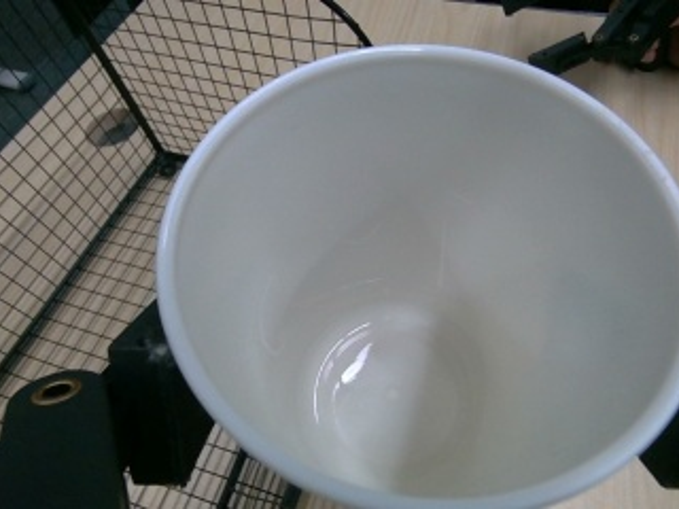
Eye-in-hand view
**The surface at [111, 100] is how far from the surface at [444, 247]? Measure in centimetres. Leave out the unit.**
45.1

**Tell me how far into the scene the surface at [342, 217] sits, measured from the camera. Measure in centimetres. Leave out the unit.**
9.2

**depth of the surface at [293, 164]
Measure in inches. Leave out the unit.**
3.0

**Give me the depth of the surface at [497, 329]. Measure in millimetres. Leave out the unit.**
96

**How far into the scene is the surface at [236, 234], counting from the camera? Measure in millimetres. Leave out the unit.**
71

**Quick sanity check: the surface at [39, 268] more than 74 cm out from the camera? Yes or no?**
no

